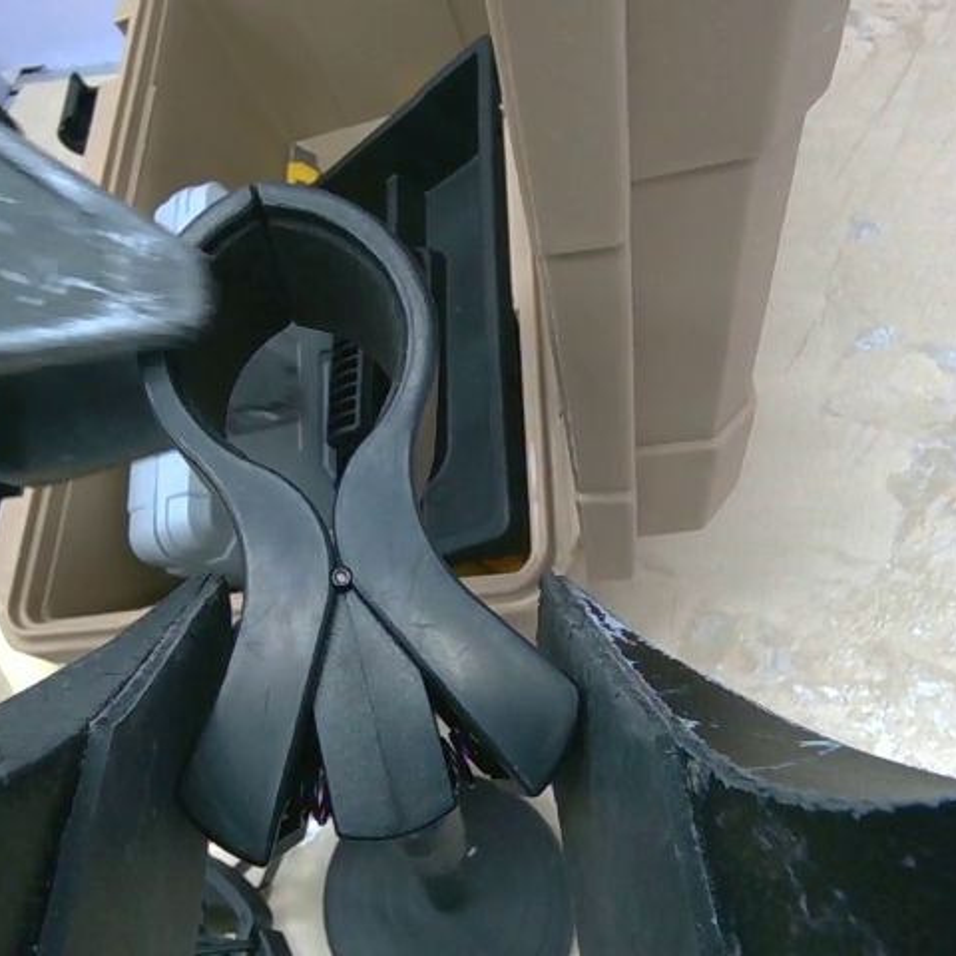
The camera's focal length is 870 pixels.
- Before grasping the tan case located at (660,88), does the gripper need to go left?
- No
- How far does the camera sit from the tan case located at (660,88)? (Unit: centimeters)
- 9.8 cm
